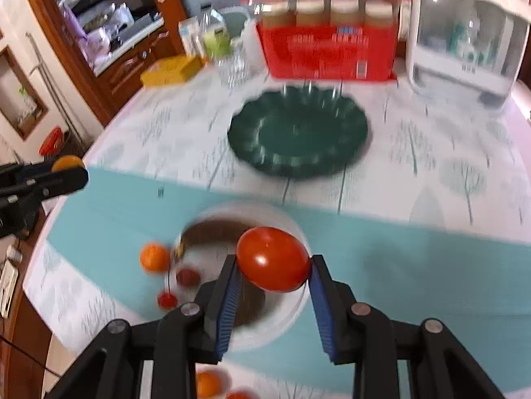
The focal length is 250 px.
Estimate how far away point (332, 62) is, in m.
0.463
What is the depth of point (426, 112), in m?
0.414
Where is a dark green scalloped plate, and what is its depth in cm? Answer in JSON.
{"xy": [297, 128], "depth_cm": 42.7}
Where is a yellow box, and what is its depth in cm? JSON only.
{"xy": [170, 70], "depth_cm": 60.9}
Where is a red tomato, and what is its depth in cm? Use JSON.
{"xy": [273, 258], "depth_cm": 10.5}
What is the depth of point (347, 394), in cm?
20.2
